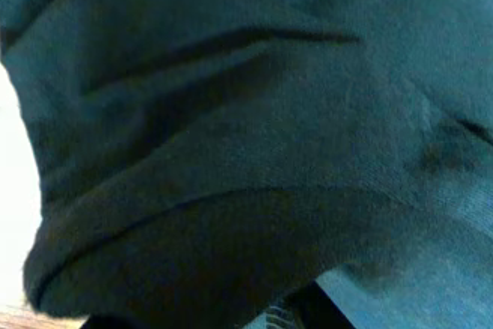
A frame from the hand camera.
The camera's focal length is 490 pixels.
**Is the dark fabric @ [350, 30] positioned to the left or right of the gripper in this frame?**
right

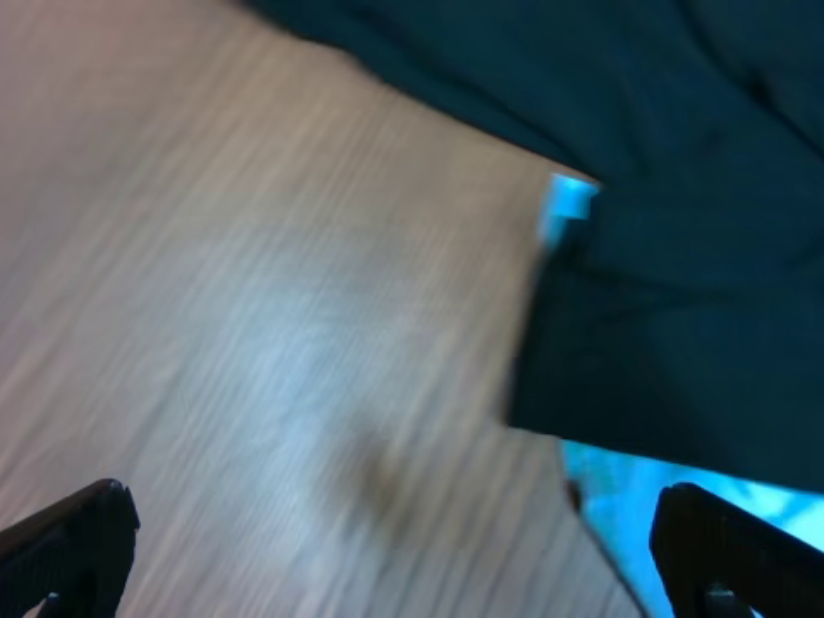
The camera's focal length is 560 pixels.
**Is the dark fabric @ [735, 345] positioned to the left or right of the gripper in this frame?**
right

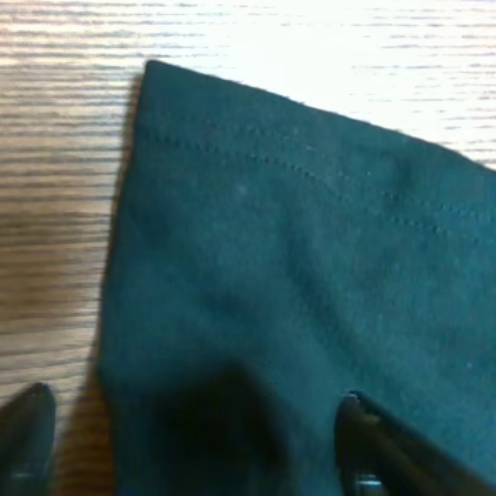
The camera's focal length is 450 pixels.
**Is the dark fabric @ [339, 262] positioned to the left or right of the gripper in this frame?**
right

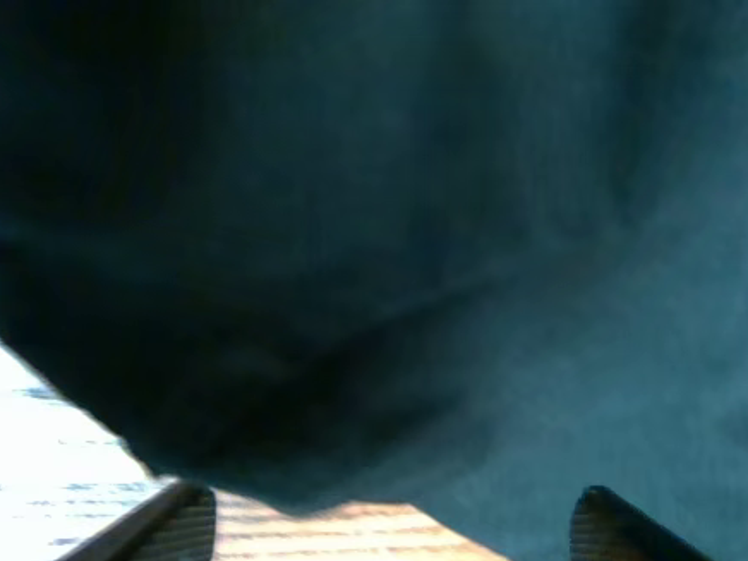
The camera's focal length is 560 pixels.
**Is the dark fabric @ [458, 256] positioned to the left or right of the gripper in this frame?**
right

